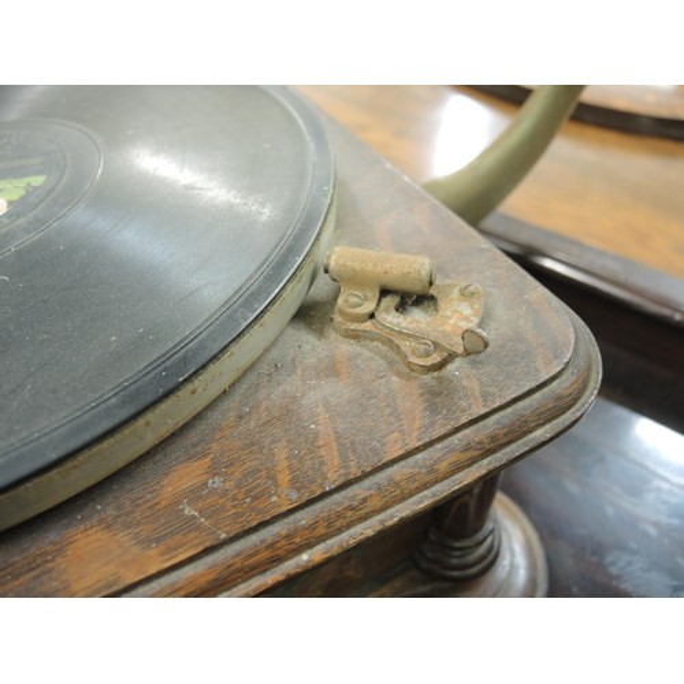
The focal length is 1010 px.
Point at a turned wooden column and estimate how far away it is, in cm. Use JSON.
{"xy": [463, 535], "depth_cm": 38.7}
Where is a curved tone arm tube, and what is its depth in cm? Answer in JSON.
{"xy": [506, 155], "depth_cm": 44.0}
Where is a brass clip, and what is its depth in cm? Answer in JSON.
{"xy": [405, 307], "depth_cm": 33.2}
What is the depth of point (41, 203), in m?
0.351
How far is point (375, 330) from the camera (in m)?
0.325
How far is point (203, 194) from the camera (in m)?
0.349
